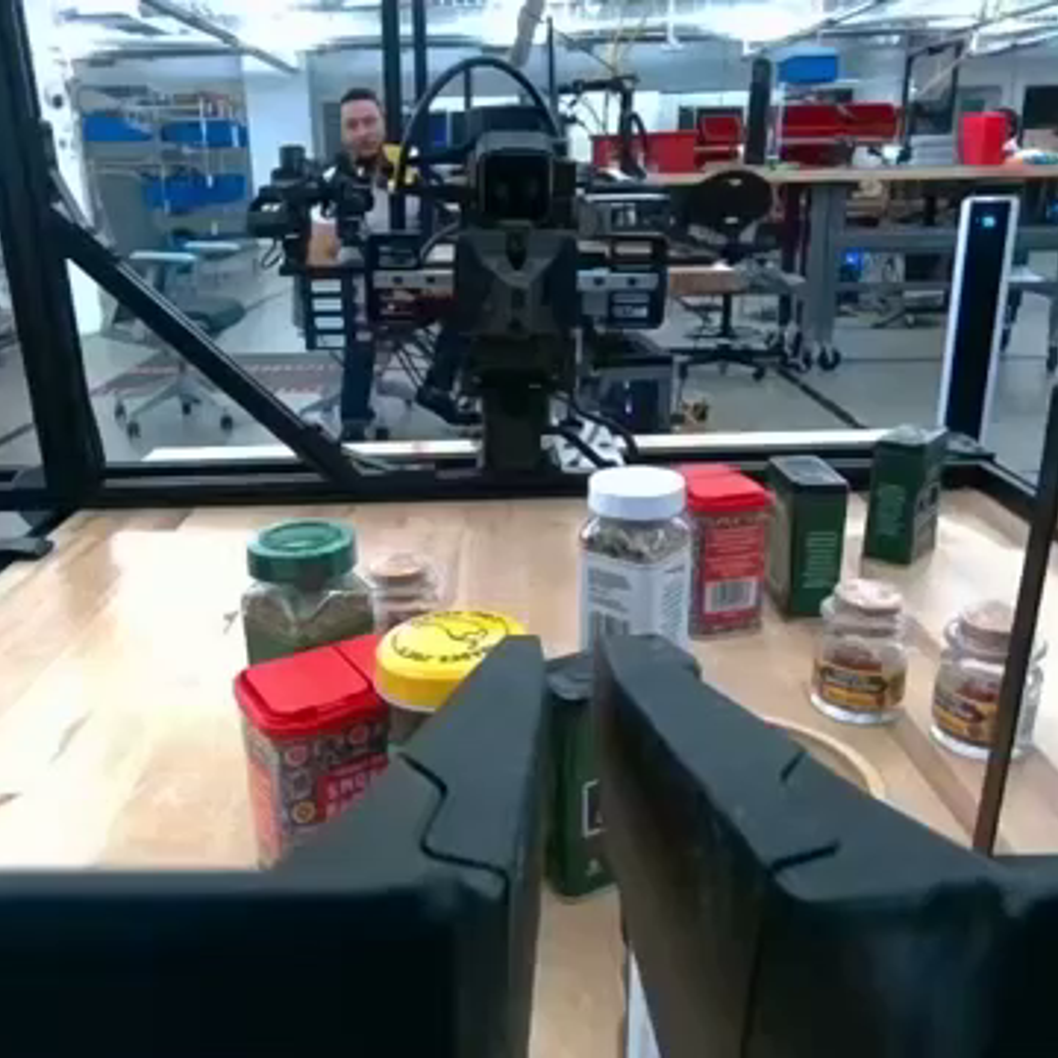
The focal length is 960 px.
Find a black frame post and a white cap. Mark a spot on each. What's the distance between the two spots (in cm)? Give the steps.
Black frame post: pixel (16, 130), depth ≈ 70.0 cm
White cap: pixel (636, 495), depth ≈ 43.1 cm
Offset in the image plane ≈ 49.6 cm
Depth offset = 70.0 - 43.1 = 26.9 cm
Total distance = sqrt(offset in the image plane^2 + depth offset^2) = sqrt(49.6^2 + 26.9^2) = 56.4 cm
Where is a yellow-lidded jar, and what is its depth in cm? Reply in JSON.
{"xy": [439, 645], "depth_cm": 28.9}
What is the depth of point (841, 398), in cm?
385.1
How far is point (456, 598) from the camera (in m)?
0.573
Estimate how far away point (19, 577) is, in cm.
62.0
